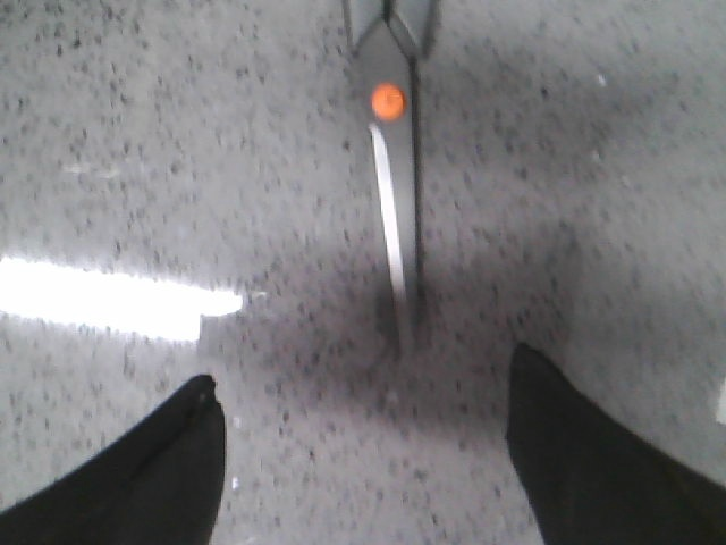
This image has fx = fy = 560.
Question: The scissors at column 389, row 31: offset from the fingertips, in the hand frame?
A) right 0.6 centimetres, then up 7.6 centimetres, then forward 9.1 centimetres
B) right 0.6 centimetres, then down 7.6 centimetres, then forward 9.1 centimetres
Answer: A

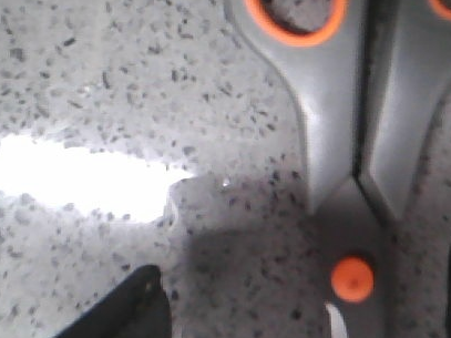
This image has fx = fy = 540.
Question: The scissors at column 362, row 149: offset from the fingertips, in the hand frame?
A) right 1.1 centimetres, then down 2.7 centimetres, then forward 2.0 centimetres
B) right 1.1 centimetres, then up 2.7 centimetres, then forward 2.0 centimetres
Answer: B

